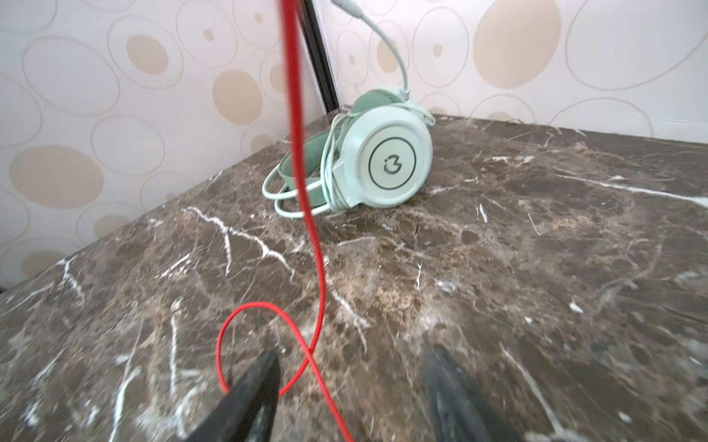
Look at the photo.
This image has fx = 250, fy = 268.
To crop away whatever lies beyond the white-and-black headphones @ (372,157), on the side opposite the marble @ (539,263), which edge of the image would you trim, right or left?

Left

Sweeping the marble @ (539,263) closer to the white-and-black headphones @ (372,157): fingers go on which side of the marble @ (539,263), left or right, in the camera view?

Right

